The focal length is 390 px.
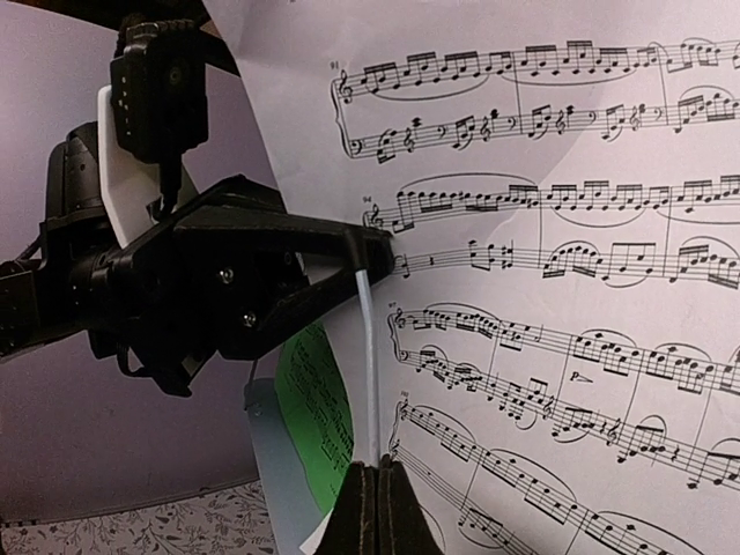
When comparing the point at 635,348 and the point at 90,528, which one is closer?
the point at 635,348

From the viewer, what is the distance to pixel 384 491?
77 millimetres

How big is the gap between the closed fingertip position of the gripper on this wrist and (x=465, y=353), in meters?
0.06

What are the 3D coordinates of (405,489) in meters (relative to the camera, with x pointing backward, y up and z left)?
(-0.077, -0.046, -0.007)

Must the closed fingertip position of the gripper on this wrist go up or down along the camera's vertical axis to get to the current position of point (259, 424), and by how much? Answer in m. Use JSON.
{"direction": "down", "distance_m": 0.068}

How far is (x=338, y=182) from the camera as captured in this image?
13.7cm

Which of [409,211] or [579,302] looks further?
[409,211]

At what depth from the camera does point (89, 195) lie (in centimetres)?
17.7

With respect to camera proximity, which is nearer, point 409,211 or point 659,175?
point 659,175

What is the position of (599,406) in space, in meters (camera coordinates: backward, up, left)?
(-0.090, -0.035, -0.061)

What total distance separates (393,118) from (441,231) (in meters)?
0.04

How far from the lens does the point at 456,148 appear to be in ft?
0.38

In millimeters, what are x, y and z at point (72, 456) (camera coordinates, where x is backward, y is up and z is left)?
(-581, -366, 608)

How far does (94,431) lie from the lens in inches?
24.43

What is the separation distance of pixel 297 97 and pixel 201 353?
4.36 inches

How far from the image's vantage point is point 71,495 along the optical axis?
0.57m

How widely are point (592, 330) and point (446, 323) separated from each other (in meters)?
0.06

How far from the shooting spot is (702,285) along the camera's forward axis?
0.237 feet

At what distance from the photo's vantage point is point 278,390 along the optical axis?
334 mm

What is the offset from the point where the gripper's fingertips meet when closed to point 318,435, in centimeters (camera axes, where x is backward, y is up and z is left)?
(-14.9, -5.2, 3.6)

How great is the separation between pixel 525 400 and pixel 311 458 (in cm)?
18.0

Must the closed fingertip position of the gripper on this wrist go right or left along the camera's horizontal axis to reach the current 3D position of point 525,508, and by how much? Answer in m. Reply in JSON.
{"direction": "right", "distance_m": 0.045}

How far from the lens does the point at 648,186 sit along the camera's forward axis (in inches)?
3.43

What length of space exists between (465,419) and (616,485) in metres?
0.06

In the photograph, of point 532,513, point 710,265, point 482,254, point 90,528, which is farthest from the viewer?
point 90,528

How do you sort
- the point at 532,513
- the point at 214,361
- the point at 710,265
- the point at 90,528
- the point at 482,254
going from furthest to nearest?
the point at 214,361 > the point at 90,528 > the point at 482,254 > the point at 532,513 > the point at 710,265

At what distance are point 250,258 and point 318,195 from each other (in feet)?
0.12
